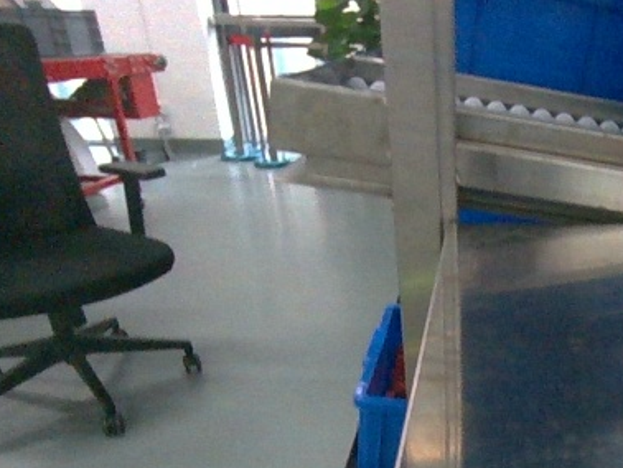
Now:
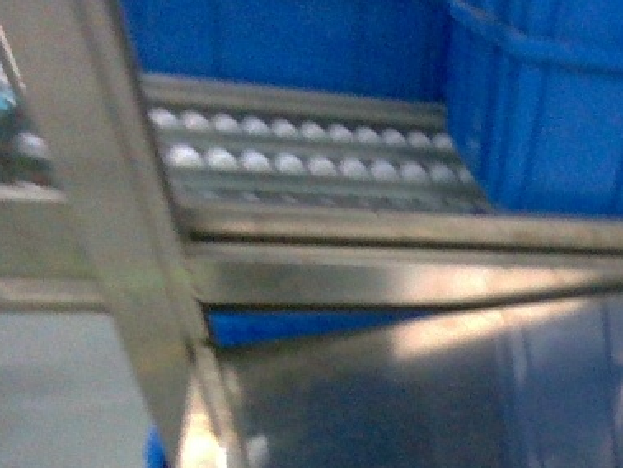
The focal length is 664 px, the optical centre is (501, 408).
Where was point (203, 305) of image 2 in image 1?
[459, 191]
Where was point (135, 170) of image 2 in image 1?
[438, 65]
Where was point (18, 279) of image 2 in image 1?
[330, 160]
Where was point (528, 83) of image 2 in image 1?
out of view
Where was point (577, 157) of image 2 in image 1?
out of view
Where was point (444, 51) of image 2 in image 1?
out of view
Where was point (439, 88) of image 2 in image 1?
out of view
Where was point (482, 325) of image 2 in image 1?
out of view
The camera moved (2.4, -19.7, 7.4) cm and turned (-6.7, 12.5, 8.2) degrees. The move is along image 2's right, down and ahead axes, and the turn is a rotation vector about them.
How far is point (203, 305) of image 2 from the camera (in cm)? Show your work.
Same point in image 1: (459, 191)
Lens distortion: small
Without the rotation = (459, 191) rotated by (6.7, -12.5, -8.2) degrees = (264, 109)
Shift in y = 109 − 305 = -196 px
Pixels from centre = 109 − 408 = -299 px
Depth = (focal length × move down − pixels from centre × move ahead) ÷ shift = (664 × (-19.7) − (-299) × 7.4) ÷ (-196) = (-13080.8 − (-2212.6)) ÷ (-196) = -10868.2 ÷ (-196) = 55.5 cm
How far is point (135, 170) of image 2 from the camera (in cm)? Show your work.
Same point in image 1: (438, 65)
Lens distortion: small
Without the rotation = (438, 65) rotated by (6.7, -12.5, -8.2) degrees = (214, -38)
Shift in y = -38 − 170 = -208 px
Pixels from centre = -38 − 408 = -446 px
Depth = (focal length × move down − pixels from centre × move ahead) ÷ shift = (664 × (-19.7) − (-446) × 7.4) ÷ (-208) = (-13080.8 − (-3300.4)) ÷ (-208) = -9780.4 ÷ (-208) = 47.0 cm
